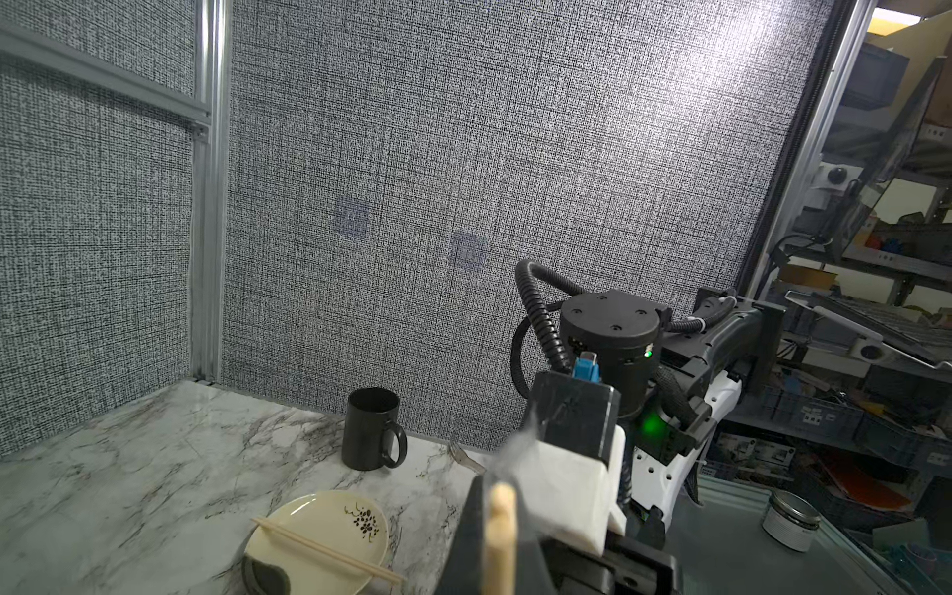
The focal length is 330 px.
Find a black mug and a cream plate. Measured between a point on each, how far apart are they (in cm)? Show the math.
Black mug: pixel (372, 426), depth ≈ 49.7 cm
Cream plate: pixel (342, 519), depth ≈ 40.4 cm
Gap across the image ≈ 7.3 cm
Depth gap = 49.7 − 40.4 = 9.3 cm
Distance = √(gap across the image² + depth gap²) = √(7.3² + 9.3²) = 11.8 cm
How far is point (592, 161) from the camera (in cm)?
58.3
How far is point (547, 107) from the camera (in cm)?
57.1
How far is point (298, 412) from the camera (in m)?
0.570
